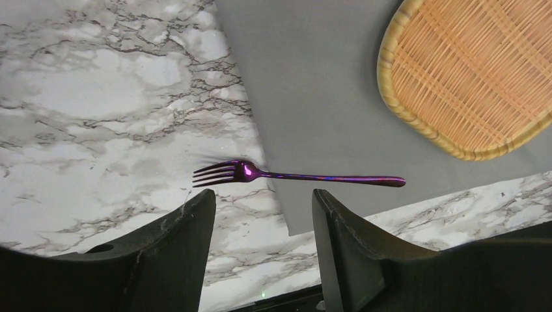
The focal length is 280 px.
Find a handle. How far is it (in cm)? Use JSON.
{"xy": [384, 181], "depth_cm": 29.4}
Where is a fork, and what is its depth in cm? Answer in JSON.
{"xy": [230, 171], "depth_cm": 26.8}
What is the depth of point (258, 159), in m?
0.269
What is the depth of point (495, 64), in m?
0.234
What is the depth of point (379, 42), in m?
0.210
